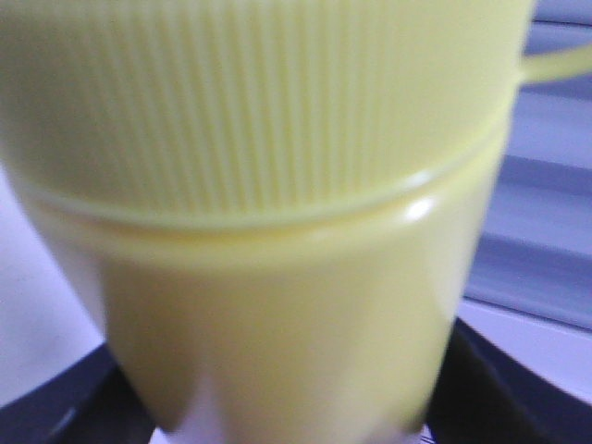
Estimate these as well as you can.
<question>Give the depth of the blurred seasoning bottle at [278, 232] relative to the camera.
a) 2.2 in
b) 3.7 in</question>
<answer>a</answer>
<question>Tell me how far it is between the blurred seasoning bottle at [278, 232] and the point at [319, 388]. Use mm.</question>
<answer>24 mm</answer>
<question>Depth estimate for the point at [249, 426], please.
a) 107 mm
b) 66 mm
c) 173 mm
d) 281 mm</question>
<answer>b</answer>
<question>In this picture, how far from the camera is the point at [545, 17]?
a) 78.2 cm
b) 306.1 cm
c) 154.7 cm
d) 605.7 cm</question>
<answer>a</answer>
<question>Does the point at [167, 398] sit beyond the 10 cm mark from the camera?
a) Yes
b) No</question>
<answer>b</answer>
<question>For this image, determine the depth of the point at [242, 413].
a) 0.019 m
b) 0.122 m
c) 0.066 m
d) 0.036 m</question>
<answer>c</answer>
